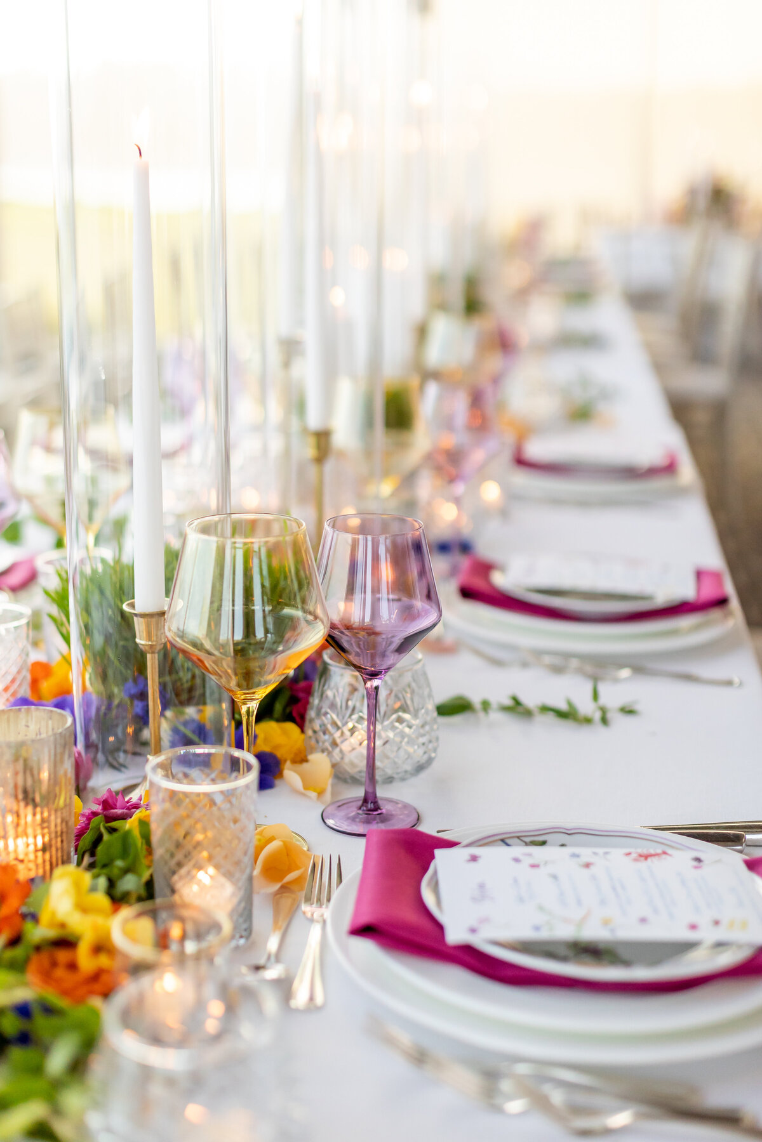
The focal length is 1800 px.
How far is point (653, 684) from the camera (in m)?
1.60
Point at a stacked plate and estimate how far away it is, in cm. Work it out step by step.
Pixel: (586, 606)
Edge pixels: (444, 604), (733, 613)
Span in the image = sqrt((733 - 444)**2 + (613 - 604)**2) = 289 px
Physical span ~ 27.4 cm
Distance from the camera = focal length * physical span / span in the image = 1800 * 27.4 / 289 = 170.7 cm
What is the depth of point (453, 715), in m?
1.52
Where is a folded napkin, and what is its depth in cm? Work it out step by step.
Pixel: (493, 596)
Edge pixels: (458, 587), (726, 601)
Span in the image = sqrt((726 - 458)**2 + (601 - 587)**2) = 268 px
Physical span ~ 26.0 cm
Distance from the camera = focal length * physical span / span in the image = 1800 * 26.0 / 268 = 174.6 cm
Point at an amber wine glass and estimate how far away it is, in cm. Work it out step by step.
Pixel: (247, 604)
Edge pixels: (244, 515), (249, 750)
Span in the image = sqrt((249 - 244)**2 + (750 - 515)**2) = 235 px
Physical span ~ 15.8 cm
Distance from the camera = focal length * physical span / span in the image = 1800 * 15.8 / 235 = 121.0 cm
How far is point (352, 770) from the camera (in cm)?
138.0
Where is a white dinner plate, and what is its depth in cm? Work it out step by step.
Pixel: (583, 633)
Edge pixels: (446, 622), (724, 633)
Span in the image = sqrt((724 - 446)**2 + (633 - 622)**2) = 278 px
Physical span ~ 26.2 cm
Distance from the camera = focal length * physical span / span in the image = 1800 * 26.2 / 278 = 169.6 cm
